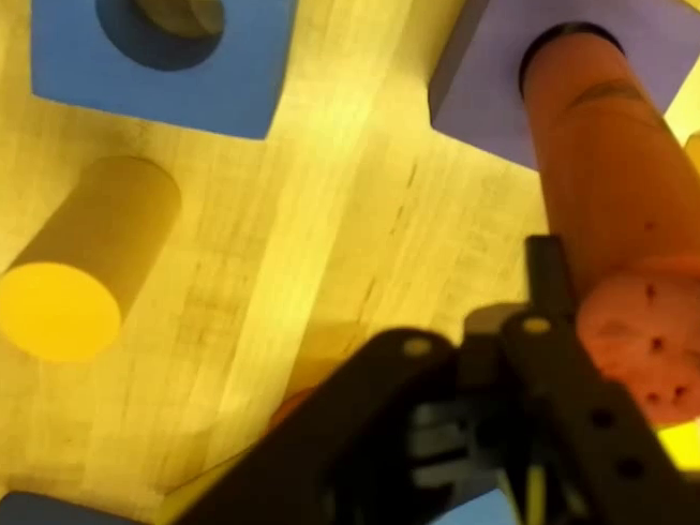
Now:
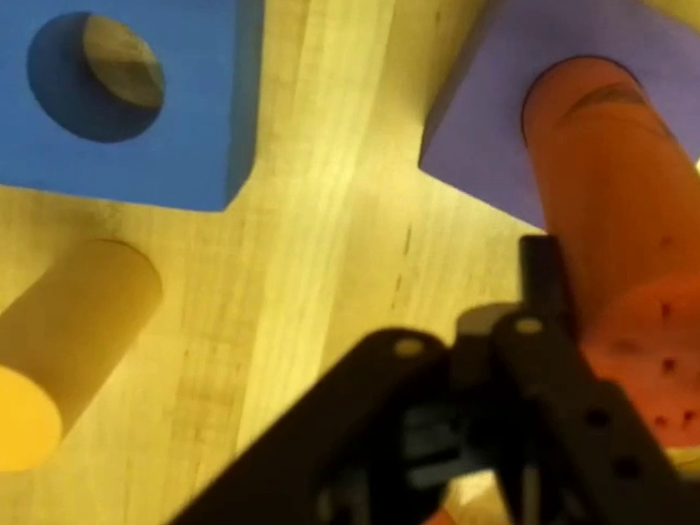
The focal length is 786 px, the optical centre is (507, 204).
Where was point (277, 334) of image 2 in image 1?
[284, 252]
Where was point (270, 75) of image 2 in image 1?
[304, 17]
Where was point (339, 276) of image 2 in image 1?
[347, 203]
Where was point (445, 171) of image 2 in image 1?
[467, 118]
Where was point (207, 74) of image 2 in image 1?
[265, 16]
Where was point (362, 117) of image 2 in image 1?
[384, 61]
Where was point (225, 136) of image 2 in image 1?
[275, 73]
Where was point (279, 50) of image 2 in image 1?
out of view
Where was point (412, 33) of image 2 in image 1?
out of view
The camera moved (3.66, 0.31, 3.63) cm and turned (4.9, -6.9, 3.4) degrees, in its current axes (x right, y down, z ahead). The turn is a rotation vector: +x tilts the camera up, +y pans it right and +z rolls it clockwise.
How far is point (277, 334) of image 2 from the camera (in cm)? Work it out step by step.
Match in image 1: (284, 252)
Lens distortion: small
With the camera's turn undone = (284, 252) rotated by (-4.9, 6.9, -3.4) degrees = (387, 328)
Shift in x = 387 - 277 = 110 px
Pixels from centre = 387 - 507 = -120 px
Depth = (focal length × move right - pixels from centre × move ahead) / shift = (786 × 3.66 - (-120) × 3.63) / 110 = (2876.76 - (-435.6)) / 110 = 3312.36 / 110 = 30.1 cm
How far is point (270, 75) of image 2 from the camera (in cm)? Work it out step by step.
Match in image 1: (304, 17)
Lens distortion: small
With the camera's turn undone = (304, 17) rotated by (-4.9, 6.9, -3.4) degrees = (396, 99)
Shift in x = 396 - 270 = 126 px
Pixels from centre = 396 - 507 = -111 px
Depth = (focal length × move right - pixels from centre × move ahead) / shift = (786 × 3.66 - (-111) × 3.63) / 126 = (2876.76 - (-402.93)) / 126 = 3279.69 / 126 = 26.0 cm
